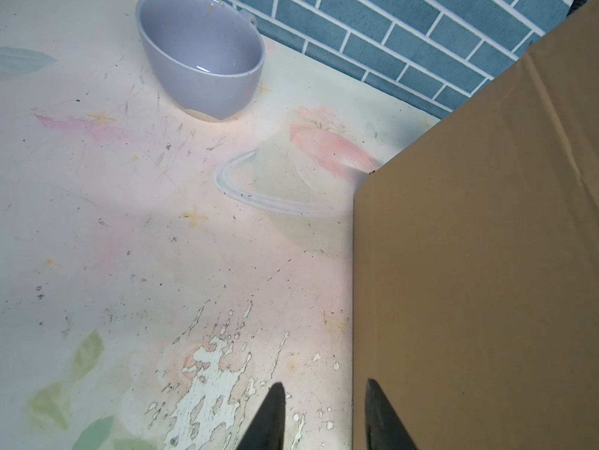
(1) For a student exercise: find the displacement, in the gripper frame, from the fingertips to the cardboard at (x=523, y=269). I need it in metres. Number only. Positive means right and up and forward.
Solution: 0.107, 0.014, 0.052
(2) left or right for the lilac speckled ceramic cup
Solution: left
(3) What forward distance along the tool axis separates the fingertips from the lilac speckled ceramic cup, in metres? Number only.
Solution: 0.329
